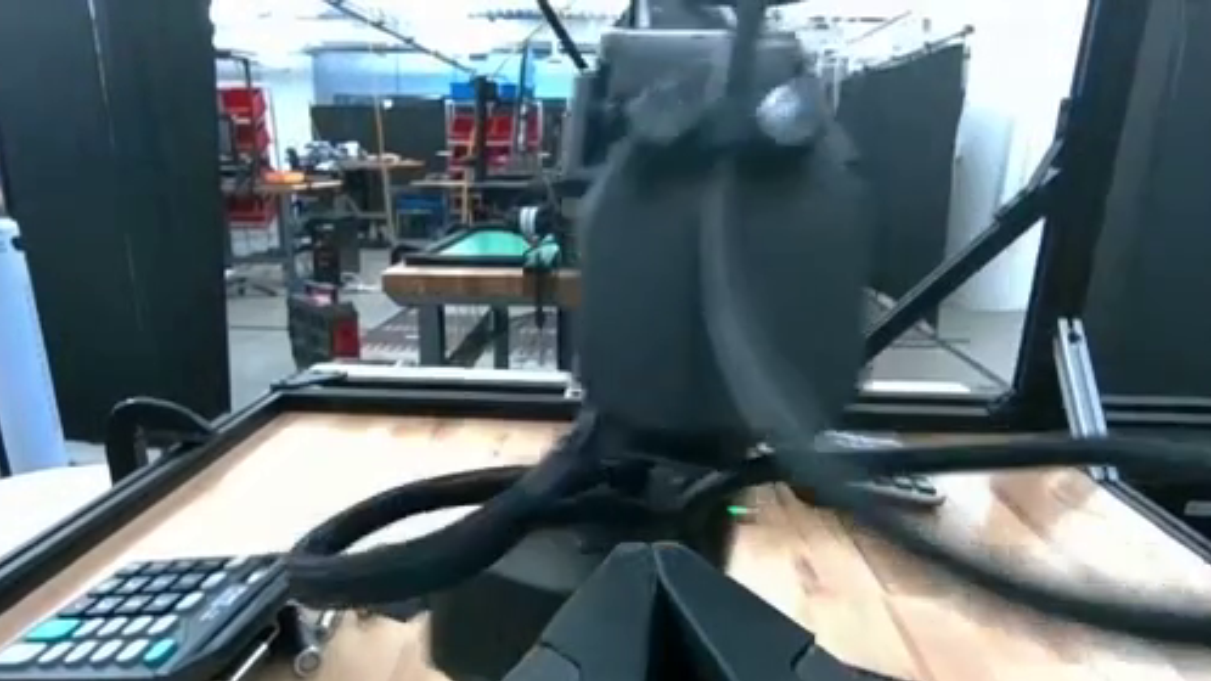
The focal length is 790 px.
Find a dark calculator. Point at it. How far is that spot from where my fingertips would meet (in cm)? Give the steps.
Where the fingertips would meet: pixel (660, 583), depth ≈ 11.0 cm
Dark calculator: pixel (173, 621), depth ≈ 38.0 cm
Forward = object depth - fingertip depth = 38.0 - 11.0 = 27.0 cm
Right of the fingertips ≈ -21.1 cm
Down from the fingertips ≈ 6.7 cm
Straight-line distance = sqrt(forward^2 + right^2 + down^2) = sqrt(27.0^2 + (-21.1)^2 + 6.7^2) = 34.9 cm
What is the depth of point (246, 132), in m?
4.600
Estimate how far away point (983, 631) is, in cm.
42.8
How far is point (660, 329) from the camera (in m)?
0.155
